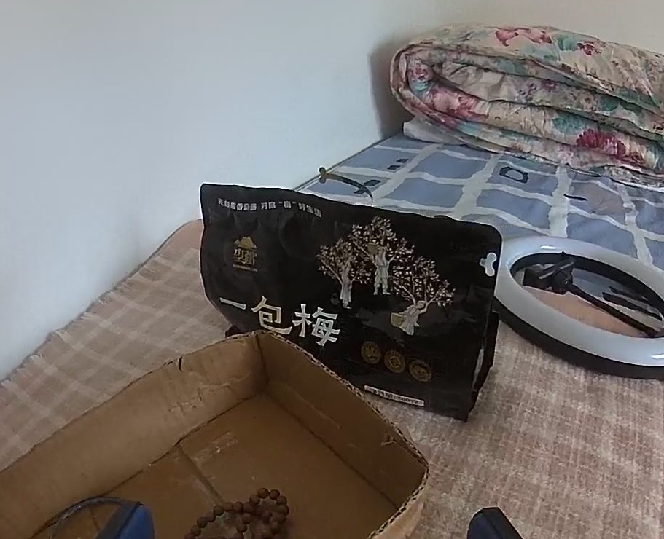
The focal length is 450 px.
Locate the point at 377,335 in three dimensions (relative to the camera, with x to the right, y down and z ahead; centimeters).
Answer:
(3.2, 4.5, 30.9)

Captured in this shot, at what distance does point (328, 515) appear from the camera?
23.8 centimetres

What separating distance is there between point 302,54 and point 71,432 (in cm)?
74.1

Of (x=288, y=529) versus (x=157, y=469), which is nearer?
(x=288, y=529)

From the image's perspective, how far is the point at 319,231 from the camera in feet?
1.01

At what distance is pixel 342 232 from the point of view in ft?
0.98

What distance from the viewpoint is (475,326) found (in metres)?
0.27

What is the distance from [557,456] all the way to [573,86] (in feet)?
2.83

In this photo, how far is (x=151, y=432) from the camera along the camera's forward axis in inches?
10.85

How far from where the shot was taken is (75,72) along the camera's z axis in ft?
1.34

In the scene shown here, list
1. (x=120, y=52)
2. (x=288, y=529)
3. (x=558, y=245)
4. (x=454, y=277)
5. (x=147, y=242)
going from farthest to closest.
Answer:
(x=147, y=242)
(x=558, y=245)
(x=120, y=52)
(x=454, y=277)
(x=288, y=529)

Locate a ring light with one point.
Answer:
(595, 315)

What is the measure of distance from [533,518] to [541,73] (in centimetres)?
91.6

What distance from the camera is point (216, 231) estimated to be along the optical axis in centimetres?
35.9

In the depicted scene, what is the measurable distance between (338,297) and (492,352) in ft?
0.42

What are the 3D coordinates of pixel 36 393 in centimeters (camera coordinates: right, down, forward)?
(-28.6, 10.4, 35.3)

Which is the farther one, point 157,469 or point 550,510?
point 157,469

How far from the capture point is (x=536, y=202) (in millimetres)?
704
